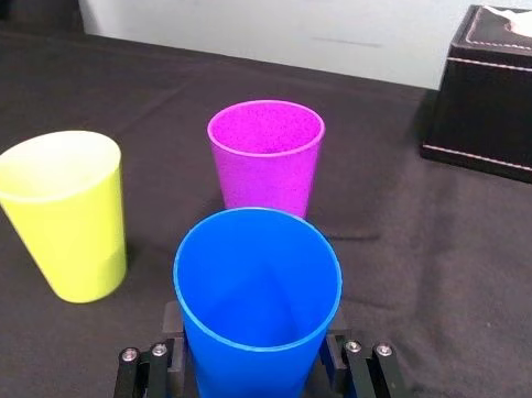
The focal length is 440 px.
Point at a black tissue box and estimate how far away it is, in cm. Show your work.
Pixel: (502, 113)
Edge pixels: (495, 173), (528, 37)
Size in the image = sqrt((528 - 495)^2 + (173 - 37)^2) = 140 px
Physical size: about 10.0 cm
Depth = focal length * physical size / size in the image = 440 * 10.0 / 140 = 31.4 cm
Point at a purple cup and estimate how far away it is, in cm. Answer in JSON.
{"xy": [266, 141], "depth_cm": 27.9}
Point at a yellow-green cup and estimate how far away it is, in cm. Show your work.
Pixel: (55, 183)
Edge pixels: (34, 137), (122, 277)
Size in the image = sqrt((122 - 34)^2 + (277 - 137)^2) = 165 px
Physical size: about 9.3 cm
Depth = focal length * physical size / size in the image = 440 * 9.3 / 165 = 24.8 cm
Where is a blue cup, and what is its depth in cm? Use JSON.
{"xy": [258, 278], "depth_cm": 18.0}
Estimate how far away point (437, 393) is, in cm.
19.8
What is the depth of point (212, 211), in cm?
31.2
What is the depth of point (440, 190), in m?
0.323
